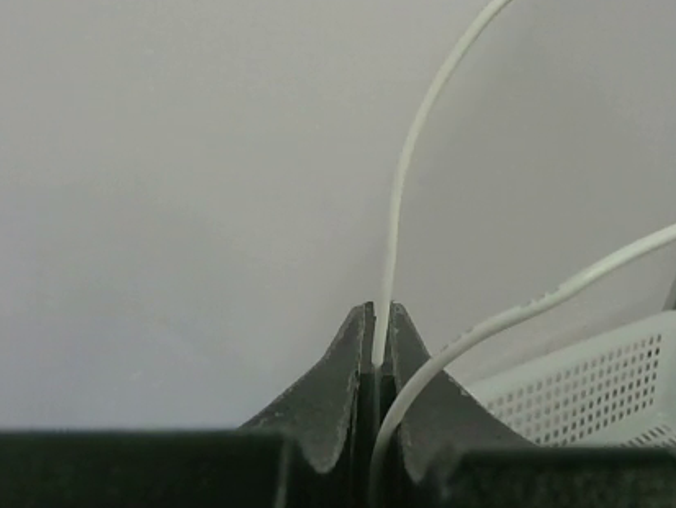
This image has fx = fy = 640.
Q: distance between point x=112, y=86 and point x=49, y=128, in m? approximately 0.029 m
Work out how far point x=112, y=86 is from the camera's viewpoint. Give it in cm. approximately 25.9 cm
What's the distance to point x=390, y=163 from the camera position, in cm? approximately 36.4 cm
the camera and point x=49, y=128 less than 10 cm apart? no
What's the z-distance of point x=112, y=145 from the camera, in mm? approximately 271 mm
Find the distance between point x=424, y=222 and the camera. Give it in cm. approximately 40.6 cm
